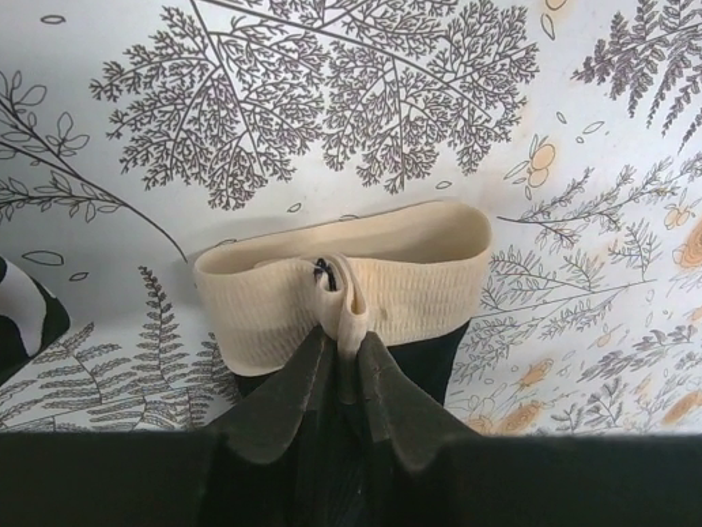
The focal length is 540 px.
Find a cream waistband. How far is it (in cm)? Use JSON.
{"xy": [407, 268], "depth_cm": 14.9}
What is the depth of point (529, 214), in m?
0.197
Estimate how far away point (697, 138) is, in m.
0.218
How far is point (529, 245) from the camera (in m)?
0.209
